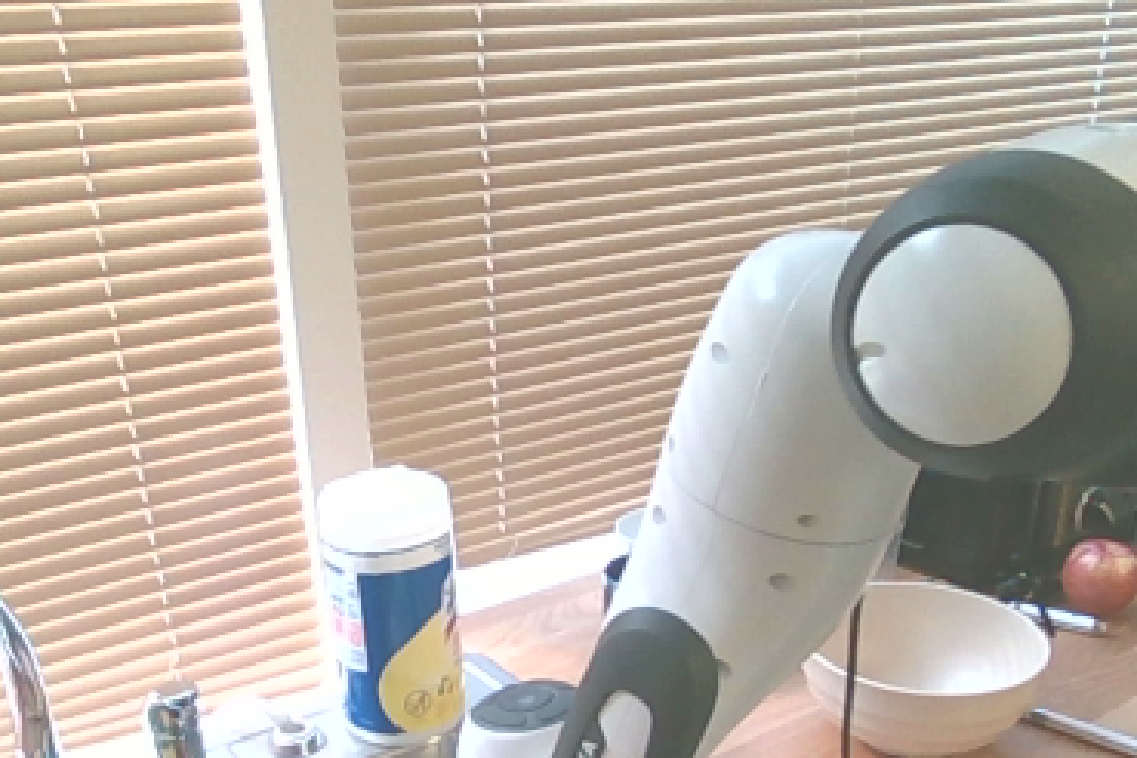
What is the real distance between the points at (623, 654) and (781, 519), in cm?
9.1
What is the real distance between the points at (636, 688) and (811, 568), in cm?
9.3
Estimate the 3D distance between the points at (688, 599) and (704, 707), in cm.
4.8
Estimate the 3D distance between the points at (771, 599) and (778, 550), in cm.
2.3
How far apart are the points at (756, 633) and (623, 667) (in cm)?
6.0
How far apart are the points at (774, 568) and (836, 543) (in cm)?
2.8
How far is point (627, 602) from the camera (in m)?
0.564
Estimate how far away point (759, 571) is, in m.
0.534
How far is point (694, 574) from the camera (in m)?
0.545
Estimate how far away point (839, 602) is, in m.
0.558
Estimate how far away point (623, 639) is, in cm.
55.2
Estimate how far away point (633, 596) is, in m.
0.562
